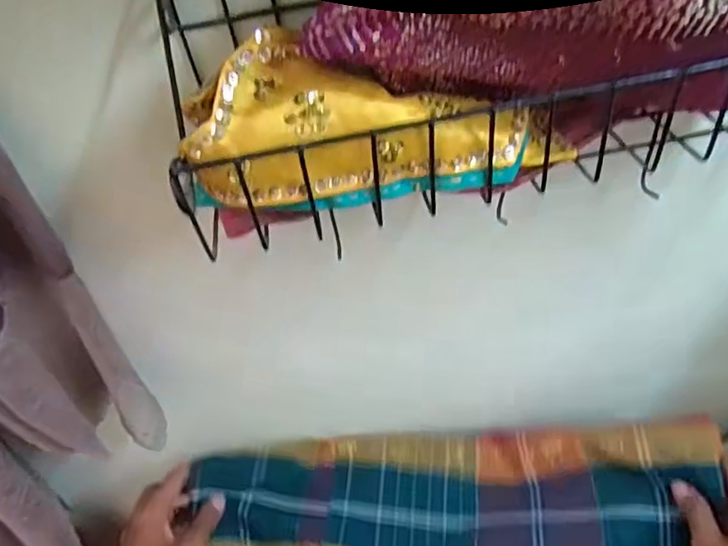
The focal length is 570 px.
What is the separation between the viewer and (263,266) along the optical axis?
1.472 ft

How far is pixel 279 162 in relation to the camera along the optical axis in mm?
245

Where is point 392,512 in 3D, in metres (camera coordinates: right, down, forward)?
(0.027, 0.225, 0.536)

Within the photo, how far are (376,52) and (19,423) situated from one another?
34.4cm

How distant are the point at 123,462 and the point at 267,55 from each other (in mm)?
512

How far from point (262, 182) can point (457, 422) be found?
1.161 ft

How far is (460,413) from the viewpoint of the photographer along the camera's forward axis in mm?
522

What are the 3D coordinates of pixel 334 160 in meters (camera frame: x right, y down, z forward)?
(-0.013, -0.048, 0.244)

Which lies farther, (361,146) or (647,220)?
(647,220)

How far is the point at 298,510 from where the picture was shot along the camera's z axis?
1.695 ft

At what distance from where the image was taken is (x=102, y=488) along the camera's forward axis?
0.59 metres

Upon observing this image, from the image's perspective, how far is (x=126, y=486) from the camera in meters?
0.61

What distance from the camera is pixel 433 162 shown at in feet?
0.81

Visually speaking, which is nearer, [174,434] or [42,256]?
[42,256]

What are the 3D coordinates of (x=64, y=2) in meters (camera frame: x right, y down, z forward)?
(-0.148, -0.134, 0.283)

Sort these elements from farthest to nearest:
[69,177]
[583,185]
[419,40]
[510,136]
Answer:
[583,185] → [69,177] → [510,136] → [419,40]

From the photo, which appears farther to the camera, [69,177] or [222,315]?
[222,315]

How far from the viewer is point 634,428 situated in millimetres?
502

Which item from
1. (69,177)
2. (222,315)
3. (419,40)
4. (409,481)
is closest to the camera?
(419,40)

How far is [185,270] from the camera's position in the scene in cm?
42.1

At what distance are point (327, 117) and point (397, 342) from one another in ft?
0.96

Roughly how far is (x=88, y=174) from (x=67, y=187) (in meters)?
0.01

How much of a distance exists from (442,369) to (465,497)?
138 mm
